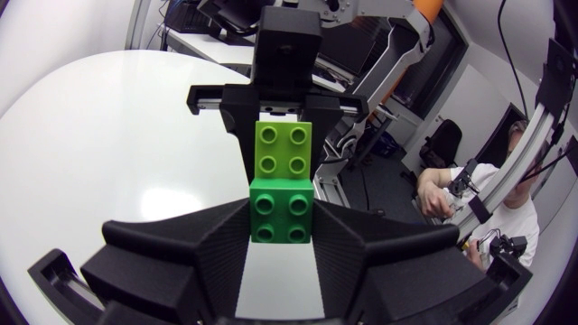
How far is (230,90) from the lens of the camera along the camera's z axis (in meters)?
0.153

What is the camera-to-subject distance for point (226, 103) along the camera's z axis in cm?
14.5

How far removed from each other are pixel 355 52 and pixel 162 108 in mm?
1917

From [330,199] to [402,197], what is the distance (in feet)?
7.464

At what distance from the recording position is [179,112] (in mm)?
463

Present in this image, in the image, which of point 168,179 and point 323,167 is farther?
point 323,167

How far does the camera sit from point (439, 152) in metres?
2.292

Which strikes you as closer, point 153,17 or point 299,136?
point 299,136

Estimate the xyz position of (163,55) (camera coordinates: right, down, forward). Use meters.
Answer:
(-0.471, -0.372, 0.681)

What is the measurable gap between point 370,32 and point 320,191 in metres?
2.592

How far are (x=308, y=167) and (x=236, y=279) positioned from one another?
6.7 centimetres

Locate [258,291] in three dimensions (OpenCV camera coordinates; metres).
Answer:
(-0.029, 0.205, 0.238)

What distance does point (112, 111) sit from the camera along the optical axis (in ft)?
1.165

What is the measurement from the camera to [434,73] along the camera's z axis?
2.709 metres

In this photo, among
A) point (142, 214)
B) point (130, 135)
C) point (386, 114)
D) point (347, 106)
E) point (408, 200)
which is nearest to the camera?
point (347, 106)

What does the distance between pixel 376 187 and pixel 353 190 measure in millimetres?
404

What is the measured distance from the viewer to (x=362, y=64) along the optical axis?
6.149ft

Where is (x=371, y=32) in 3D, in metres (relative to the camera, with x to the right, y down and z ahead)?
(1.189, -1.466, 2.158)

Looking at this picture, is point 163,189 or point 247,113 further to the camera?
point 163,189

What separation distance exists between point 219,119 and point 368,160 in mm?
2239

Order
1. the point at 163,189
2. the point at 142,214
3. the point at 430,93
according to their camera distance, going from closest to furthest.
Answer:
the point at 142,214
the point at 163,189
the point at 430,93

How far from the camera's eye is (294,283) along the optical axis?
268 millimetres

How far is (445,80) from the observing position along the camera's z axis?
8.672 feet
